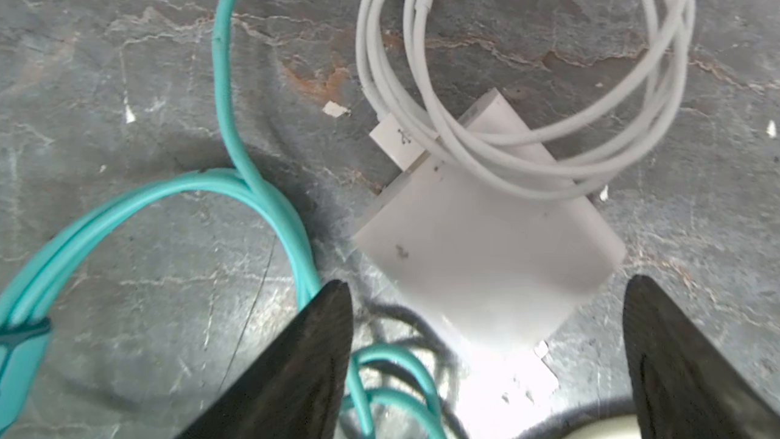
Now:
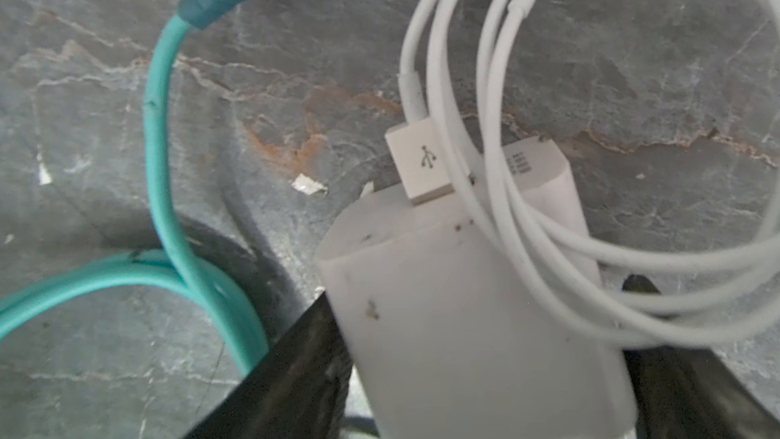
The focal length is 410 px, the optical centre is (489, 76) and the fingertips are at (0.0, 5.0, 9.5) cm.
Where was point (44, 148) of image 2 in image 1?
[129, 93]
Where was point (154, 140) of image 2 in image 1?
[220, 68]
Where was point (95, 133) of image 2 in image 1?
[169, 79]
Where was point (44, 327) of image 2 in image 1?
[130, 241]
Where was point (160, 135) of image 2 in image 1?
[225, 64]
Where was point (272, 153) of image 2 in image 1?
[306, 86]
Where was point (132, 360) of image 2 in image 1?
[200, 264]
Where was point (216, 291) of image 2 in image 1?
[269, 194]
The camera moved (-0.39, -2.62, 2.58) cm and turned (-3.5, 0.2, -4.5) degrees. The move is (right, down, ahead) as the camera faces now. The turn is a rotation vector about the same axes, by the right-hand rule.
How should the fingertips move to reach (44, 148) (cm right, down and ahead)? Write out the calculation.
In image 1: (129, 93)
Lens distortion: small
Without the rotation = (129, 93) rotated by (3.5, -0.2, 4.5) degrees = (127, 40)
Shift in y = 40 - 148 = -108 px
Pixels from centre = 40 - 76 = -36 px
Depth = (focal length * move down - pixels from centre * move ahead) / shift = (410 * (-2.62) - (-36) * 2.58) / (-108) = (-1074.2 - (-92.88)) / (-108) = -981.32 / (-108) = 9.1 cm
Right of the camera = (x - centre x) * depth / focal length = (44 - 489) * 9.1 / 410 = -9.9 cm
Down from the camera = (y - centre y) * depth / focal length = (148 - 76) * 9.1 / 410 = 1.6 cm
From the fingertips = (right, down, depth) - fingertips = (-9.9, 1.6, 9.1) - (0.0, 5.0, 9.5) = (-9.9, -3.4, -0.4) cm
Would closing now pinch that exact spot? no
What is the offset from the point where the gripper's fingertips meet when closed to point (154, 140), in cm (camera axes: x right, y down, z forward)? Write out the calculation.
In image 1: (220, 68)
Lens distortion: small
Without the rotation = (220, 68) rotated by (3.5, -0.2, 4.5) degrees = (219, 22)
Shift in y = 22 - 140 = -118 px
Pixels from centre = 22 - 76 = -54 px
Depth = (focal length * move down - pixels from centre * move ahead) / shift = (410 * (-2.62) - (-54) * 2.58) / (-118) = (-1074.2 - (-139.32)) / (-118) = -934.88 / (-118) = 7.9 cm
Right of the camera = (x - centre x) * depth / focal length = (154 - 489) * 7.9 / 410 = -6.5 cm
Down from the camera = (y - centre y) * depth / focal length = (140 - 76) * 7.9 / 410 = 1.2 cm
From the fingertips = (right, down, depth) - fingertips = (-6.5, 1.2, 7.9) - (0.0, 5.0, 9.5) = (-6.5, -3.8, -1.6) cm
Would closing now pinch that exact spot? no
